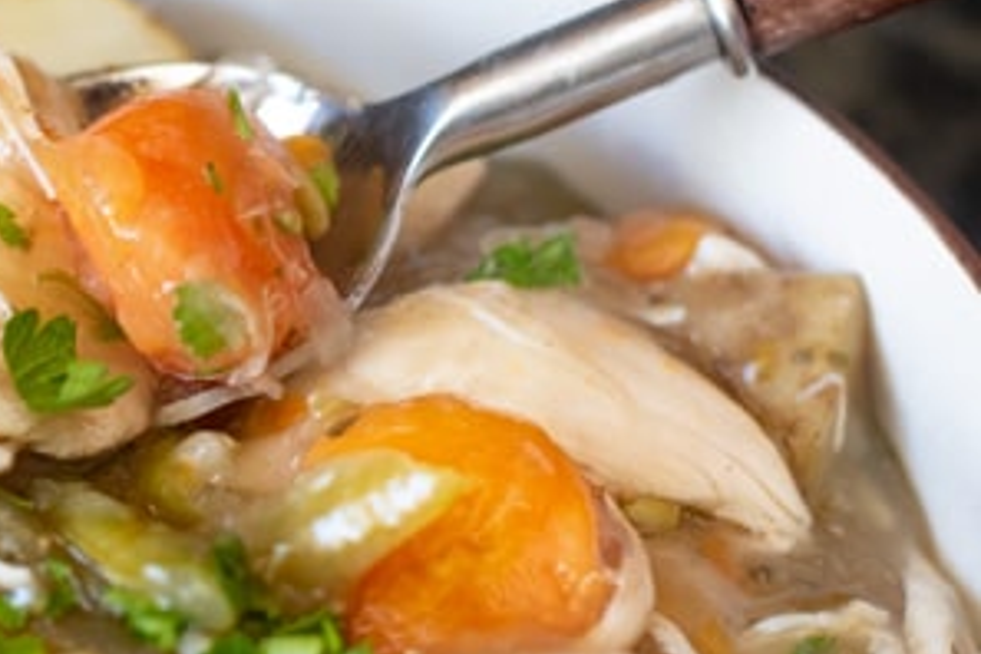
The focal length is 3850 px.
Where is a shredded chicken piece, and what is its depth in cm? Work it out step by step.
Location: (579, 398)
Edges: (361, 318), (804, 503)
Apparent span = √((804 − 361)² + (503 − 318)²) = 480 px
True span ≈ 4.5 cm
Depth = focal length × true span ÷ apparent span = 3850 × 4.5 ÷ 480 = 36.1 cm
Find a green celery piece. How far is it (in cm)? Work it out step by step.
Location: (345, 516)
Edges: (259, 556), (460, 473)
Apparent span = √((460 − 259)² + (556 − 473)²) = 217 px
True span ≈ 1.9 cm
Depth = focal length × true span ÷ apparent span = 3850 × 1.9 ÷ 217 = 33.7 cm
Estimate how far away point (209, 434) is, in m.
0.35
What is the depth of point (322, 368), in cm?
36.0
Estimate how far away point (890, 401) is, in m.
0.38
